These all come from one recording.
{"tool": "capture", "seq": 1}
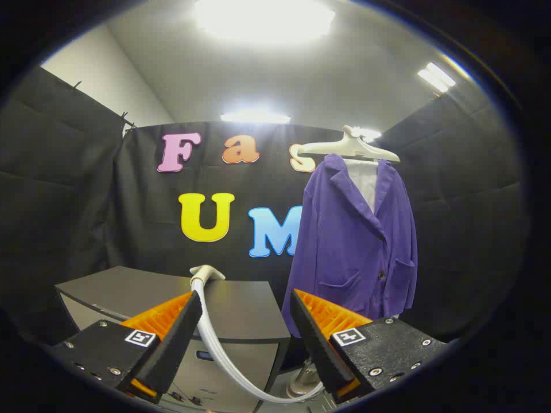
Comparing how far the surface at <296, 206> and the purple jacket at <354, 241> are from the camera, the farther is the surface at <296, 206>.
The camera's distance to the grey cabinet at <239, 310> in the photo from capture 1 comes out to 312 millimetres.
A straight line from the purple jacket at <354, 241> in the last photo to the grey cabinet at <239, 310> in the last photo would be 340 millimetres long.
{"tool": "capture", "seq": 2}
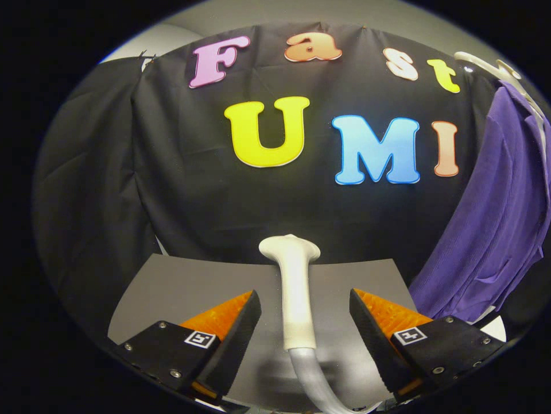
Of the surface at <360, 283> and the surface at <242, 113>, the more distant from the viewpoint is the surface at <242, 113>.
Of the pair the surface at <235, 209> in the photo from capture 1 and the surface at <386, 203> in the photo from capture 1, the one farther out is the surface at <235, 209> in the photo from capture 1.
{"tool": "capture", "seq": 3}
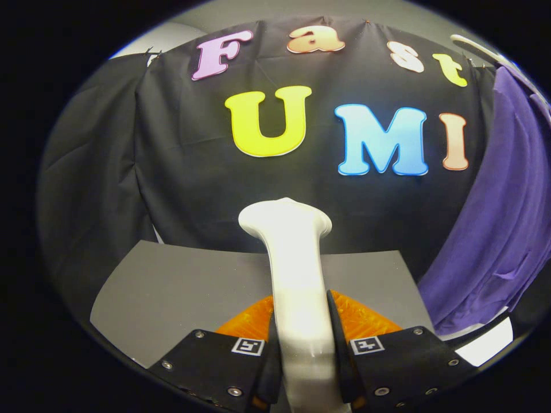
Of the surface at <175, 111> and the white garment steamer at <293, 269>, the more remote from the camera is the surface at <175, 111>.
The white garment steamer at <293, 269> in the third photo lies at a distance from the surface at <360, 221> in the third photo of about 656 millimetres.
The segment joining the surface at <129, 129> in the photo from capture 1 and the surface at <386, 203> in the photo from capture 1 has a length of 1521 millimetres.
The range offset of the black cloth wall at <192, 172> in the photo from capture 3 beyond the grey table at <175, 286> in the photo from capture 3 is 466 millimetres.
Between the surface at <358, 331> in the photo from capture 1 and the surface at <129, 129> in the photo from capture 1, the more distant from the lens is the surface at <129, 129> in the photo from capture 1.
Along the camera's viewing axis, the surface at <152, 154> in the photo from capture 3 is 653 millimetres out.
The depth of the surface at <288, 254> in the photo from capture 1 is 987 millimetres.
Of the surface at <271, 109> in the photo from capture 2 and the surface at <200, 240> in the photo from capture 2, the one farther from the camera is the surface at <200, 240> in the photo from capture 2.
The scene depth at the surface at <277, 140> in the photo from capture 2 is 668 millimetres.
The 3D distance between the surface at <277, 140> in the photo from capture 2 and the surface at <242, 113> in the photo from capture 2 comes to 183 millimetres.
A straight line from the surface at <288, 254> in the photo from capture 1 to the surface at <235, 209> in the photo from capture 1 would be 406 millimetres long.
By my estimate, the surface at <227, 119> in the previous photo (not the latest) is 630 millimetres from the camera.
